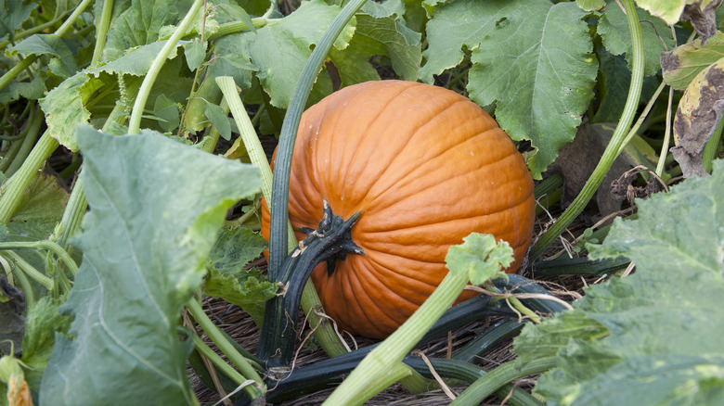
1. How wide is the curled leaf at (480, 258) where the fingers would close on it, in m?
Roughly 0.060 meters
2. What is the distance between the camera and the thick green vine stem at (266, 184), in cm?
Roughly 99.0 centimeters
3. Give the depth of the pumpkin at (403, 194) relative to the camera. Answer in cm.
Roughly 97.9 centimeters
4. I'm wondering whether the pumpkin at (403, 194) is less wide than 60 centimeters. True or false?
True
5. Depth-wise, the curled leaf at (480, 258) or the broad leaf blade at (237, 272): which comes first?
The curled leaf
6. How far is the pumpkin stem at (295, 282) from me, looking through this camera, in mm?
Roughly 948 millimeters
